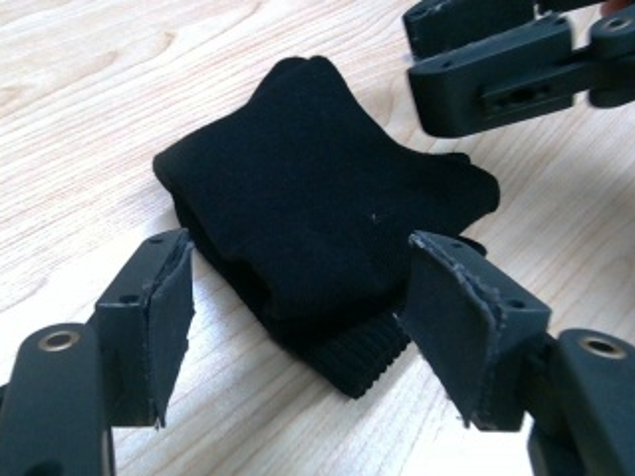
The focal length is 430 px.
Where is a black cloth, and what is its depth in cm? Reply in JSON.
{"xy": [306, 195], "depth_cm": 13.5}
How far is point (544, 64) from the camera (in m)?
0.11
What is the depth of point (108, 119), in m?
0.18
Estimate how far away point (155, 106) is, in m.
0.19
